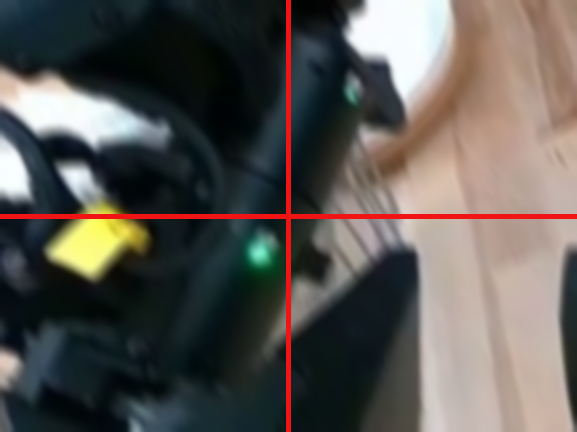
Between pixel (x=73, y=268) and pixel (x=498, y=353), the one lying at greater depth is pixel (x=498, y=353).
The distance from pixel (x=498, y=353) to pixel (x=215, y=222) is 0.251 metres.
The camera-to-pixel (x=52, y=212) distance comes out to 0.222 metres.
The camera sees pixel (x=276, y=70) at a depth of 0.262 metres.
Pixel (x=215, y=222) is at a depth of 0.251 metres.
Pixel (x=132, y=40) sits 0.229 metres from the camera.
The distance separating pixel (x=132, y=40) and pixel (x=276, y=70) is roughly 0.050 metres.
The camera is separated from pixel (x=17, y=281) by 0.225 metres.
